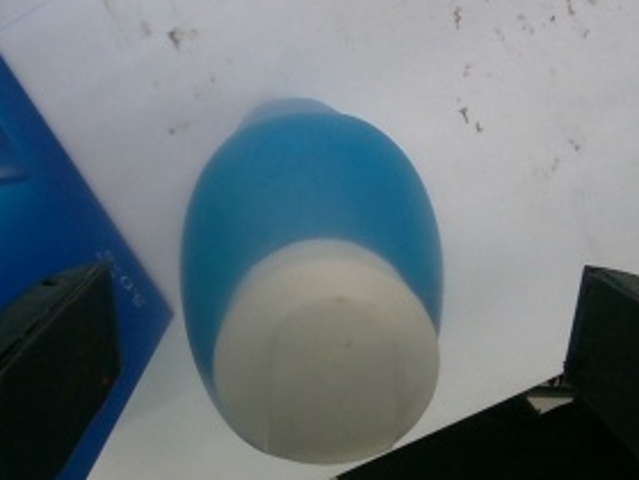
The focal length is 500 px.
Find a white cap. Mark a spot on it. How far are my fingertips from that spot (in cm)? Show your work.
Where the fingertips would meet: at (334, 283), depth ≈ 11.4 cm
White cap: at (327, 353), depth ≈ 5.9 cm
Forward = object depth - fingertip depth = 5.9 - 11.4 = -5.5 cm
Right of the fingertips ≈ -0.5 cm
Down from the fingertips ≈ 0.5 cm
Total distance = √(forward² + right² + down²) = √((-5.5)² + (-0.5)² + 0.5²) = 5.5 cm
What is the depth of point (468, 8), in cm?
22.6
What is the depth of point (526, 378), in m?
0.28
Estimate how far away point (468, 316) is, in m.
0.27
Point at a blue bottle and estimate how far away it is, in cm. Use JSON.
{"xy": [313, 266], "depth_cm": 6.6}
